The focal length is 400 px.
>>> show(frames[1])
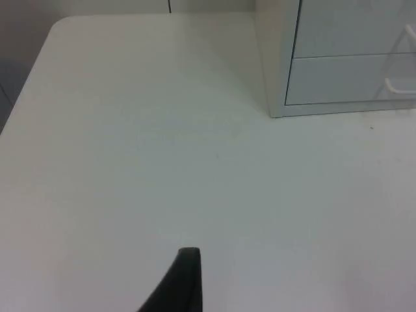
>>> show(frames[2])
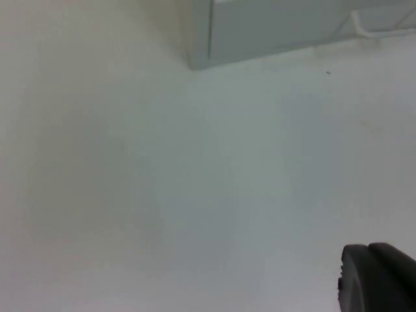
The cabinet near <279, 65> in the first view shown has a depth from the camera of 49 centimetres.
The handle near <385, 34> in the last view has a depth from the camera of 38 centimetres.
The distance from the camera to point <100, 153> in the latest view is 37 centimetres.
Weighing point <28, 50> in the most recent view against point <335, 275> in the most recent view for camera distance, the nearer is point <335, 275> in the most recent view.
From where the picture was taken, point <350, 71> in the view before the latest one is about 50 centimetres away.
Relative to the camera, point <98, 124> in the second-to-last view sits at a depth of 56 centimetres.
